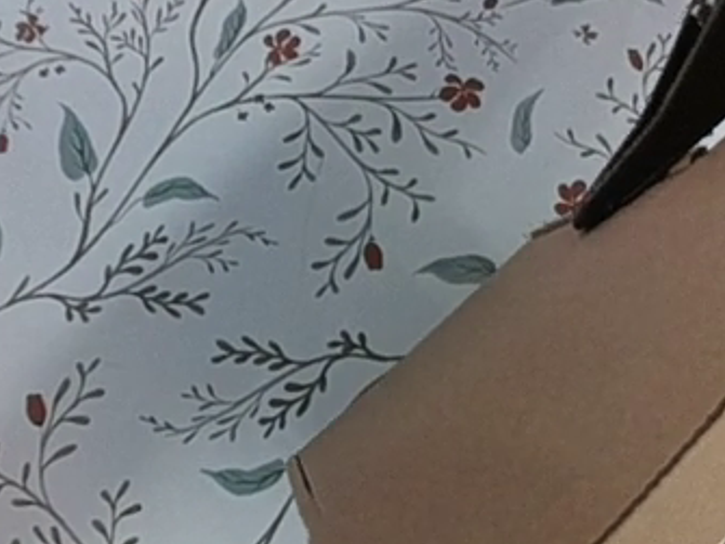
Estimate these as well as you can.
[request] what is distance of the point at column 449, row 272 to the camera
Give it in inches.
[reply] 10.7 in
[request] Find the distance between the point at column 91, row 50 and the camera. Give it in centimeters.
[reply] 27.1 cm
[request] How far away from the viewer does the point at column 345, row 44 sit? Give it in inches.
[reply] 11.3 in
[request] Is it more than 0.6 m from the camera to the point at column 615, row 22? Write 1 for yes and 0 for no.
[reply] 0
